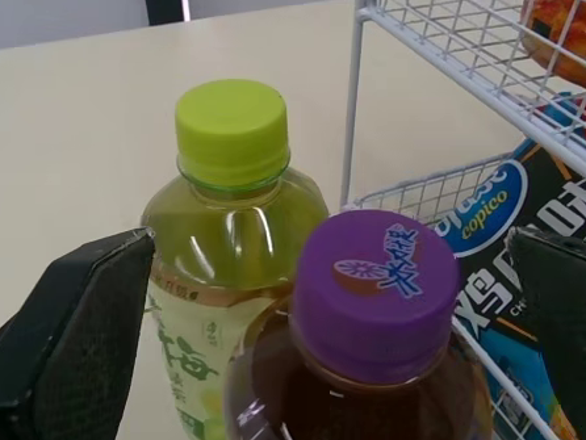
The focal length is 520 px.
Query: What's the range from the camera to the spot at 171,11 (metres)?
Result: 0.684 metres
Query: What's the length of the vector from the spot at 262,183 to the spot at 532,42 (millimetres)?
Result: 97 millimetres
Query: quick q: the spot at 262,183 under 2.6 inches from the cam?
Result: no
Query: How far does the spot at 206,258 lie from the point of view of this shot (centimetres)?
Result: 14.1 centimetres
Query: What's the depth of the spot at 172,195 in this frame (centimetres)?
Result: 15.2 centimetres
